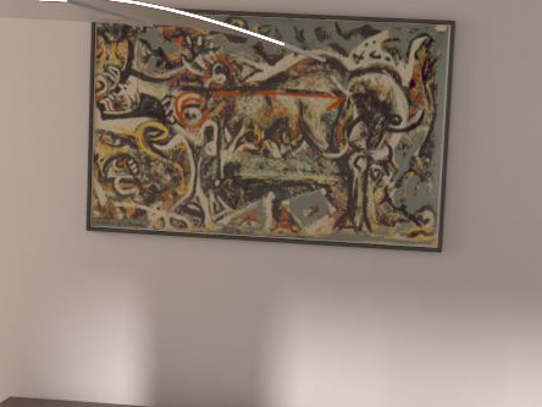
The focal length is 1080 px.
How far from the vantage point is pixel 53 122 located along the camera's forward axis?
13.0ft

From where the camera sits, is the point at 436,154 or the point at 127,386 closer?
the point at 436,154

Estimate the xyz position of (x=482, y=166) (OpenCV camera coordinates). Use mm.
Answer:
(736, -128, 3723)

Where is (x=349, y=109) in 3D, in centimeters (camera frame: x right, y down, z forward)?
(28, -33, 377)

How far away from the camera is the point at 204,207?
3.88 m

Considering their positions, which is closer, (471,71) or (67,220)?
(471,71)

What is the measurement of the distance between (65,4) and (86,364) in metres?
3.19

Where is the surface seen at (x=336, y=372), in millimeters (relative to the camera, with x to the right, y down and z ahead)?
(235, 604, 3870)

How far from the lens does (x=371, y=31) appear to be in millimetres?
3732

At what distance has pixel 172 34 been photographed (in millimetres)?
3848

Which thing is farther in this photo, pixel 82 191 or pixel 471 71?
pixel 82 191

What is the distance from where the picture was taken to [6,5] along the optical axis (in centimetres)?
106

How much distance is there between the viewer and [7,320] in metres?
4.05

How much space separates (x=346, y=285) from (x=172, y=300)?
632 mm

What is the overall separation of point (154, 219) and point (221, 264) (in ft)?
0.95

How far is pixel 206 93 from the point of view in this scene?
12.6 ft

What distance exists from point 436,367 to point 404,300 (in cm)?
27

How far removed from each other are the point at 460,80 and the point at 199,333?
1.30m

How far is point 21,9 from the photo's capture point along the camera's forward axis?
1.10 m

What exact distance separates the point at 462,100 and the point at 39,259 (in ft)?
5.34

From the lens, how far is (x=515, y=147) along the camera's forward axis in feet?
12.1
